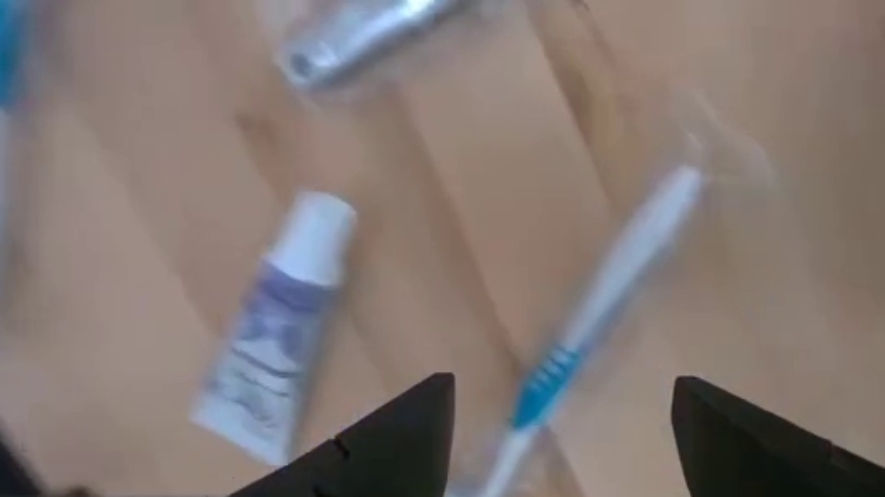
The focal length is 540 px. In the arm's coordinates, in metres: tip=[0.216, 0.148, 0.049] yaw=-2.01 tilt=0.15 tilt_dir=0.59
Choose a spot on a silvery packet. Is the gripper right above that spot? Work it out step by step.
Silvery packet: pixel (370, 34)
Where the gripper would land: (581, 316)
Gap right in the picture ≈ -0.058 m
Gap up in the picture ≈ 0.077 m
Picture right, in the arm's axes = (cos(yaw), sin(yaw)) = (cos(-2.01), sin(-2.01)) = (-0.425, -0.905)
Picture up, in the arm's axes = (-sin(yaw), cos(yaw)) = (0.905, -0.425)
Move = gap right × picture right + gap up × picture up = -0.058 × (-0.425, -0.905) + 0.077 × (0.905, -0.425) = (0.094, 0.020) m
New position = tip + move = (0.216, 0.148) + (0.094, 0.020) = (0.310, 0.168) m
Distance to move = √(0.094² + 0.020²) = 0.096 m
Lined up (within 0.02 m)? 0.096 ≥ 0.02, so no
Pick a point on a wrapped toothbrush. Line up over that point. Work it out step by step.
Wrapped toothbrush: pixel (603, 308)
Where the gripper would land: (581, 316)
Gap right in the picture ≈ 0.006 m
Gap up in the picture ≈ 0.003 m
Picture right, in the arm's axes = (cos(yaw), sin(yaw)) = (cos(-2.01), sin(-2.01)) = (-0.425, -0.905)
Picture up, in the arm's axes = (-sin(yaw), cos(yaw)) = (0.905, -0.425)
Move = gap right × picture right + gap up × picture up = 0.006 × (-0.425, -0.905) + 0.003 × (0.905, -0.425) = (0.000, -0.007) m
New position = tip + move = (0.216, 0.148) + (0.000, -0.007) = (0.216, 0.141) m
Distance to move = √(0.000² + (-0.007)²) = 0.007 m
Already lined up (within 0.02 m)? 0.007 < 0.02, so yes
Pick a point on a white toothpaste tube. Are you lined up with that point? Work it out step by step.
White toothpaste tube: pixel (280, 339)
Where the gripper would land: (581, 316)
Gap right in the picture ≈ -0.088 m
Gap up in the picture ≈ -0.007 m
Picture right, in the arm's axes = (cos(yaw), sin(yaw)) = (cos(-2.01), sin(-2.01)) = (-0.425, -0.905)
Picture up, in the arm's axes = (-sin(yaw), cos(yaw)) = (0.905, -0.425)
Move = gap right × picture right + gap up × picture up = -0.088 × (-0.425, -0.905) + (-0.007) × (0.905, -0.425) = (0.031, 0.083) m
New position = tip + move = (0.216, 0.148) + (0.031, 0.083) = (0.247, 0.231) m
Distance to move = √(0.031² + 0.083²) = 0.089 m
Lined up (within 0.02 m)? 0.089 ≥ 0.02, so no
